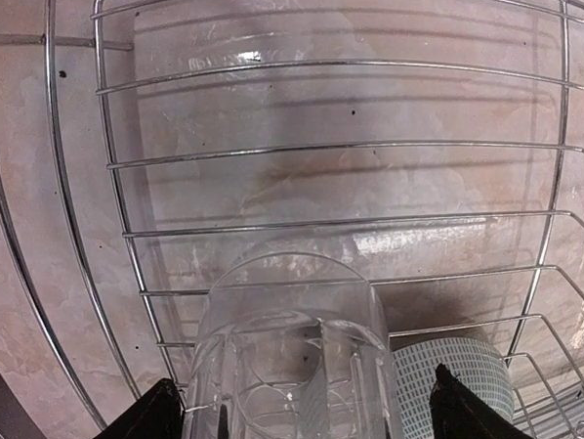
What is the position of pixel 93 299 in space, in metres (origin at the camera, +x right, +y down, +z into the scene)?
(-0.116, 0.046, 0.175)

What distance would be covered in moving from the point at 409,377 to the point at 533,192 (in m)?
0.12

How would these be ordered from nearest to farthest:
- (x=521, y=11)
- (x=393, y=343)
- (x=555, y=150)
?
(x=521, y=11) → (x=555, y=150) → (x=393, y=343)

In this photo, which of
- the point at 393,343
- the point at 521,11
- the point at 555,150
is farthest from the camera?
the point at 393,343

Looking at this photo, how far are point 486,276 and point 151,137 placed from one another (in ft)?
0.62

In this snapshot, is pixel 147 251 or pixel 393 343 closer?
pixel 147 251

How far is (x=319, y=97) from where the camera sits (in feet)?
0.46

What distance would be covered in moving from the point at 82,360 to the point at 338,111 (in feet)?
0.74

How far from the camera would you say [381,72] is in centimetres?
13.7

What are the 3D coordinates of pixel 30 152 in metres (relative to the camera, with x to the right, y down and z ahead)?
(-0.139, -0.036, 0.145)

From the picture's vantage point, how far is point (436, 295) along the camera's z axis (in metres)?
0.18

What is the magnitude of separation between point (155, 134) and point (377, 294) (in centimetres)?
13.6

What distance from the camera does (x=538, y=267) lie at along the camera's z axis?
0.570 feet

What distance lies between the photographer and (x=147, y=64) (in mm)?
133

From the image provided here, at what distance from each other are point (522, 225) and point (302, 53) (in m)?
0.15

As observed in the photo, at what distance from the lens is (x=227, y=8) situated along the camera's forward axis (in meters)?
0.13

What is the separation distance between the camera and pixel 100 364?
0.20 m

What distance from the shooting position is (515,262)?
0.563 feet

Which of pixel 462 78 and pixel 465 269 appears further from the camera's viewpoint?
pixel 465 269

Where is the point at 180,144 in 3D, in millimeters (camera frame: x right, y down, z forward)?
(-50, -34, 147)

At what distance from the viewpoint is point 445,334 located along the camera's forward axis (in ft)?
0.62

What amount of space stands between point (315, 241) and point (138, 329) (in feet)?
0.39
